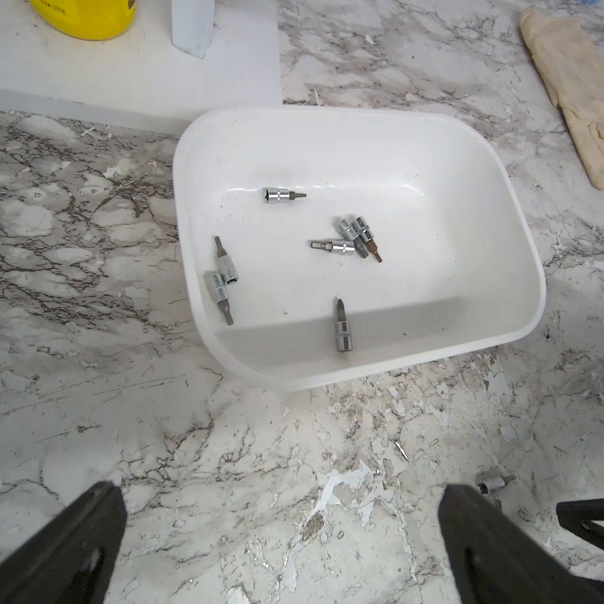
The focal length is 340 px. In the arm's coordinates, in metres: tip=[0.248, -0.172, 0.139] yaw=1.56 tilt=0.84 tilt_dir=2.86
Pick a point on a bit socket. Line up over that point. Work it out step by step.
Bit socket: at (334, 246)
Where the gripper would land: (221, 463)
Error right in the image ≈ 0.078 m
Error up in the image ≈ 0.146 m
Image right, in the arm's axes = (cos(yaw), sin(yaw)) = (cos(1.56), sin(1.56)) = (0.011, 1.000)
Image up, in the arm's axes = (-sin(yaw), cos(yaw)) = (-1.000, 0.011)
Move = error right · image right + error up · image up = 0.078 · (0.011, 1.000) + 0.146 · (-1.000, 0.011) = (-0.145, 0.080) m
Target = tip + move = (0.248, -0.172) + (-0.145, 0.080) = (0.103, -0.092) m
Distance to move = √((-0.145)² + 0.080²) = 0.166 m
Lined up already (within 0.02 m)? 0.166 ≥ 0.02, so no
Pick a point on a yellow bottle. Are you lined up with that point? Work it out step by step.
Yellow bottle: at (82, 23)
Where the gripper would land: (221, 463)
Error right in the image ≈ -0.113 m
Error up in the image ≈ 0.263 m
Image right, in the arm's axes = (cos(yaw), sin(yaw)) = (cos(1.56), sin(1.56)) = (0.011, 1.000)
Image up, in the arm's axes = (-sin(yaw), cos(yaw)) = (-1.000, 0.011)
Move = error right · image right + error up · image up = -0.113 · (0.011, 1.000) + 0.263 · (-1.000, 0.011) = (-0.264, -0.110) m
Target = tip + move = (0.248, -0.172) + (-0.264, -0.110) = (-0.016, -0.282) m
Distance to move = √((-0.264)² + (-0.110)²) = 0.286 m
Lined up (within 0.02 m)? 0.286 ≥ 0.02, so no
